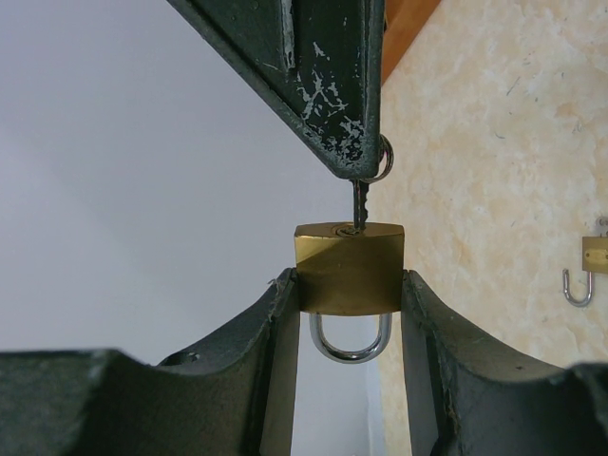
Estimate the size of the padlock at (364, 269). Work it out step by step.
Real size ≈ 3.5 cm
Endpoints: (296, 269), (402, 269)
Apparent size = 402 − 296 = 106 px
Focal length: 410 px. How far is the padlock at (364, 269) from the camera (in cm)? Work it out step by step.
Depth = focal length × real size / apparent size = 410 × 3.5 / 106 = 13.5 cm
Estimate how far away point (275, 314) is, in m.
0.100
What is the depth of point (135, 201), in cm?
63.6
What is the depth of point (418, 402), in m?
0.101
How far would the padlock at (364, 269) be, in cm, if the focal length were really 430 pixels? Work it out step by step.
Depth = focal length × real size / apparent size = 430 × 3.5 / 106 = 14.2 cm
